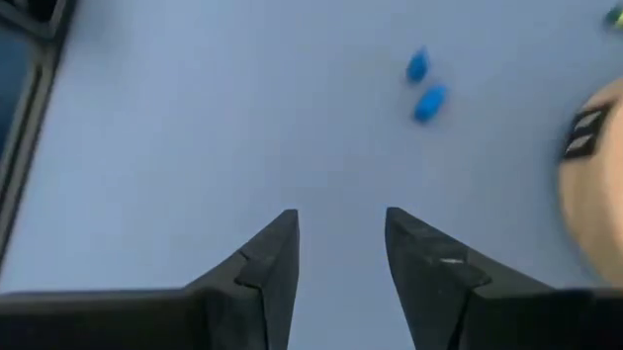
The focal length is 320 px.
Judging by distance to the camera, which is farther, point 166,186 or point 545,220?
point 166,186

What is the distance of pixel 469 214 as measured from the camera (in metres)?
0.176

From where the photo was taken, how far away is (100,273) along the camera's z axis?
20.1 centimetres

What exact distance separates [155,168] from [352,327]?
15.3cm

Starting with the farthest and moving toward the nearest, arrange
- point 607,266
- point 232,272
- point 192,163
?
1. point 192,163
2. point 607,266
3. point 232,272

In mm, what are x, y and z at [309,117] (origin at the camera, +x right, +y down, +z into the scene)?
(-1, -35, 196)

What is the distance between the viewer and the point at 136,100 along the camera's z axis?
0.214 metres

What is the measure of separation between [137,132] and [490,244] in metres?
0.223

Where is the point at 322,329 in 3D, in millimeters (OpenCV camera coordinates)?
(6, 86, 179)

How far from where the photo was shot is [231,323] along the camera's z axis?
0.046 metres

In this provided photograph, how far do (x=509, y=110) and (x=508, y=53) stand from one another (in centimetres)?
3.4

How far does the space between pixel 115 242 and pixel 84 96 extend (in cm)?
10.4

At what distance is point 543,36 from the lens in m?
0.183

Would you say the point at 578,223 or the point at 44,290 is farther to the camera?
the point at 44,290

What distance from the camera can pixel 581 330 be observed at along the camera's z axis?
3.9 cm

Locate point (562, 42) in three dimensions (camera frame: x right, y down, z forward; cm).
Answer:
(14.2, -7.5, 18.1)

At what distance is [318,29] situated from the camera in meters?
0.202

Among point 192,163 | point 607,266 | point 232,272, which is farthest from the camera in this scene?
point 192,163

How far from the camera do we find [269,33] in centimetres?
20.7

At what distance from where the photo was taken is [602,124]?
0.150 metres

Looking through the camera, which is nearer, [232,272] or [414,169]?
[232,272]

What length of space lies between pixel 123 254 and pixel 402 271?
0.182 metres

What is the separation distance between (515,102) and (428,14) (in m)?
0.073
